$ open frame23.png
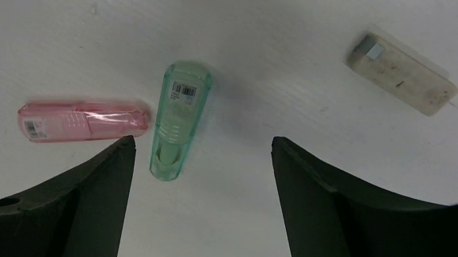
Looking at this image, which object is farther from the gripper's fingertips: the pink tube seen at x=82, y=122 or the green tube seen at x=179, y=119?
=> the pink tube
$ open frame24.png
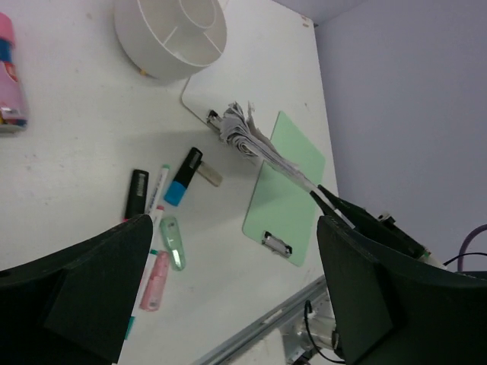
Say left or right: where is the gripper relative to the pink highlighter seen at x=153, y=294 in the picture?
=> right
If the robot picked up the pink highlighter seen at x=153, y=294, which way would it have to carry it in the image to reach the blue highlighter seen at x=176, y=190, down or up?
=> up
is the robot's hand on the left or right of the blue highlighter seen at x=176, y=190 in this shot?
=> right
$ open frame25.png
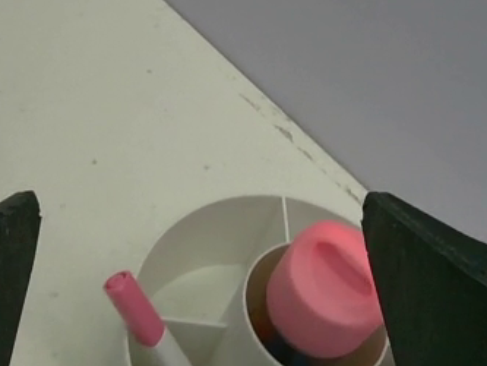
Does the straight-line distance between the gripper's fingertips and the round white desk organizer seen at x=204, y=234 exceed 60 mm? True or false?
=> true
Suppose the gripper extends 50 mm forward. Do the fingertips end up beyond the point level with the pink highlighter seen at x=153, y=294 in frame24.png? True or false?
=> false
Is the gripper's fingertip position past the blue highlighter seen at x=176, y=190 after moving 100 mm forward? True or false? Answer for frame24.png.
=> false
